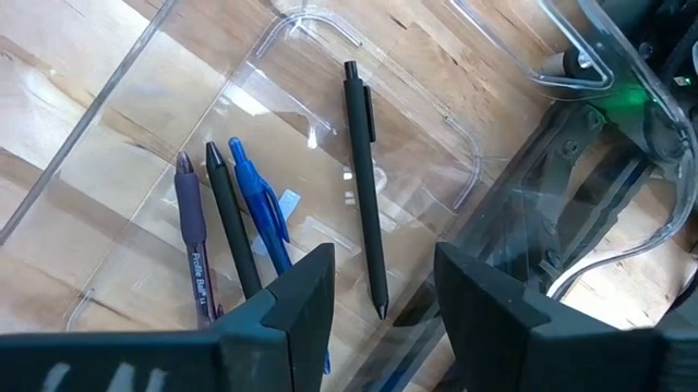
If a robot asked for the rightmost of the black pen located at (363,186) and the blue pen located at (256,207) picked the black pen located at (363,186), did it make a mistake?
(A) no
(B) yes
(A) no
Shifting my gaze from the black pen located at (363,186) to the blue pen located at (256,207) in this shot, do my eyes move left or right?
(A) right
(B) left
(B) left
